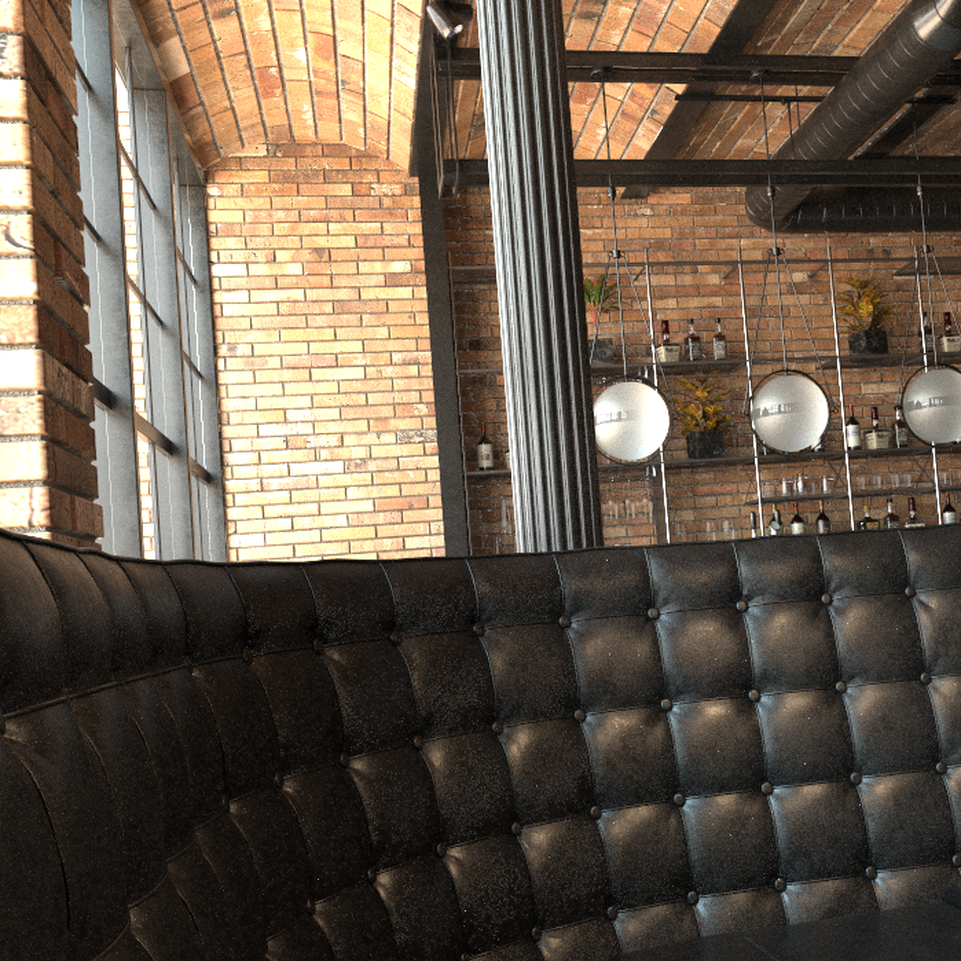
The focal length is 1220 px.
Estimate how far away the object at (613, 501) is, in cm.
698.1
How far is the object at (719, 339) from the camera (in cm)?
728.0
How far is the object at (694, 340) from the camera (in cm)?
724.2
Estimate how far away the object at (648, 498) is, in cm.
702.7
